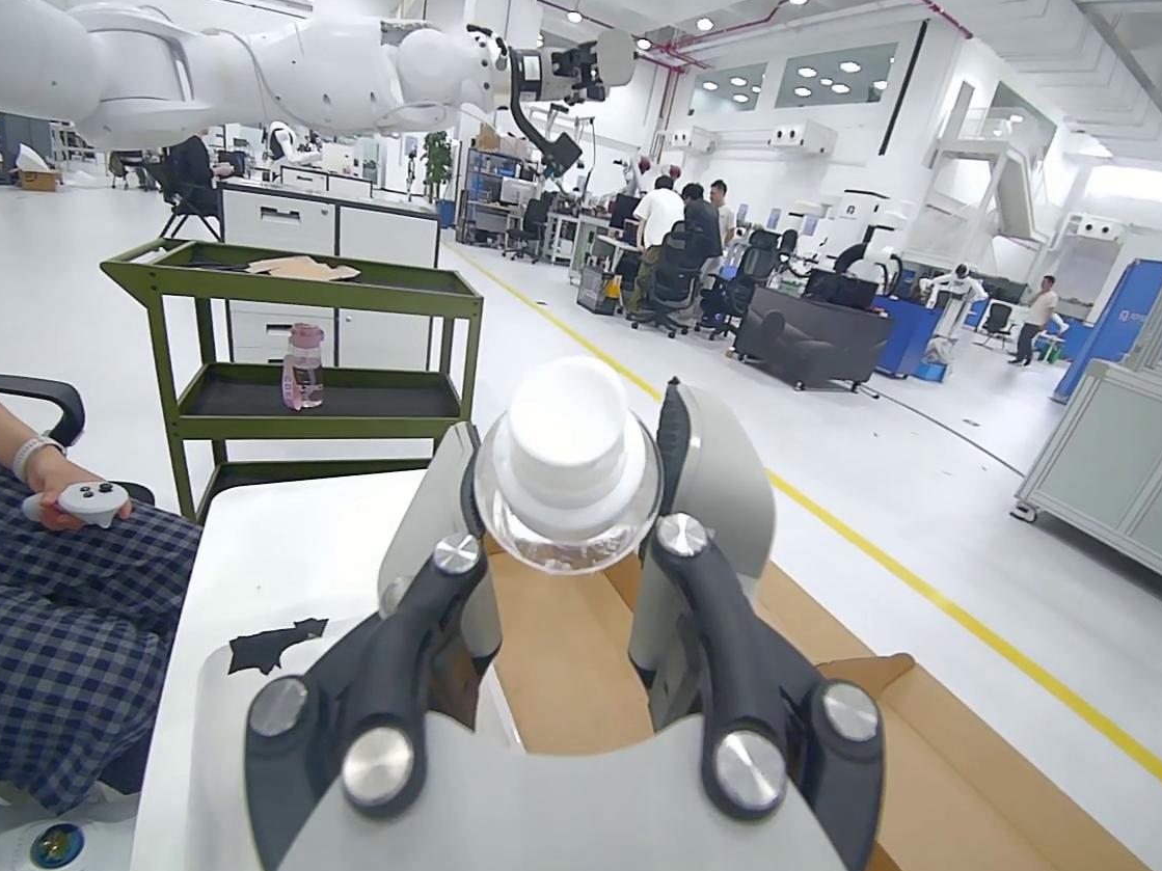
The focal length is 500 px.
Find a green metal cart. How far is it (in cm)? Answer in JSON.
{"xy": [232, 402], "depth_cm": 117.7}
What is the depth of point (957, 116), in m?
4.462
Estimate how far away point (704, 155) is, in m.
6.444
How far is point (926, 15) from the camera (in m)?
4.330
